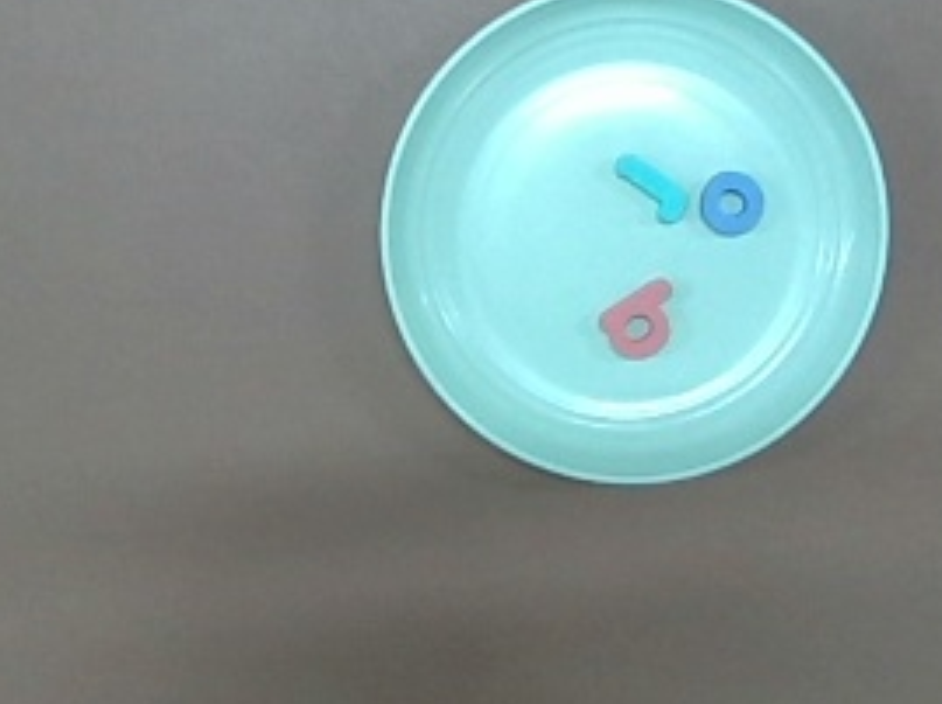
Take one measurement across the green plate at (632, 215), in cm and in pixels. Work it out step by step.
Physical size ≈ 19.6 cm
Edges: (383, 231), (887, 231)
Size in the image = 887 − 383 = 504 px
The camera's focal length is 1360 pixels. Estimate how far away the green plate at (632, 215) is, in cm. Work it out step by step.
Depth = focal length × physical size ÷ size in the image = 1360 × 19.6 ÷ 504 = 52.9 cm
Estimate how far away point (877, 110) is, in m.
0.545
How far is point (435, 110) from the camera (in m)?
0.528
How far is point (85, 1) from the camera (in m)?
0.549
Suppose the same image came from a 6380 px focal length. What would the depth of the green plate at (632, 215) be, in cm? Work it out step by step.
Depth = focal length × physical size ÷ size in the image = 6380 × 19.6 ÷ 504 = 248.1 cm
